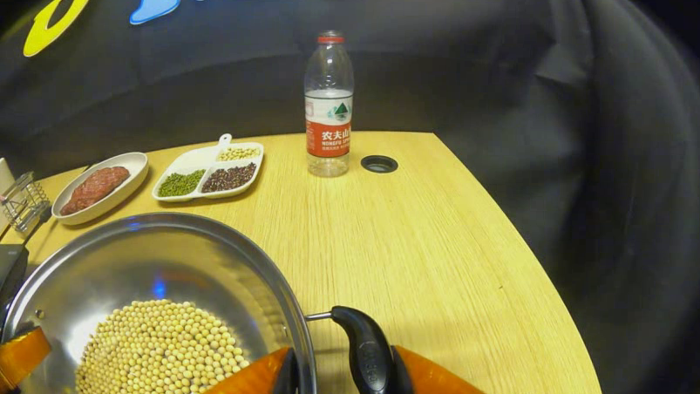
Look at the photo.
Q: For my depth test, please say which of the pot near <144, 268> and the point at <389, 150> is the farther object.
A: The point at <389, 150>
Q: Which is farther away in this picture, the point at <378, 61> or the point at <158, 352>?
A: The point at <378, 61>
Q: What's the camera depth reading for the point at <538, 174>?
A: 52.6 cm
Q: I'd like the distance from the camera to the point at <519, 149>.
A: 52.3 cm
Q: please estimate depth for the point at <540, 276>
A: 23.1 cm
